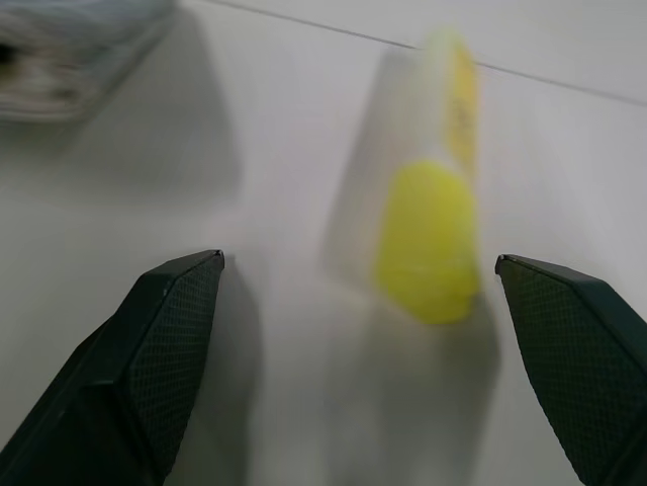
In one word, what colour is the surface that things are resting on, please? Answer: White
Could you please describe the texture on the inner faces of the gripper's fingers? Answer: A fine grid-like texture
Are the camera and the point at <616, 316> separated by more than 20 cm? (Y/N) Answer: N
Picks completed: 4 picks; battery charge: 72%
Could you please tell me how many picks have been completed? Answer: 4 picks have been completed.
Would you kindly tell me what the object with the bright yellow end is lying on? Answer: On a pale, flat surface
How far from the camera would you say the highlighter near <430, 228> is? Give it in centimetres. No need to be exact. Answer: ~9 cm
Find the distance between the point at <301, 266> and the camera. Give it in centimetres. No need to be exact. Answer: ~10 cm
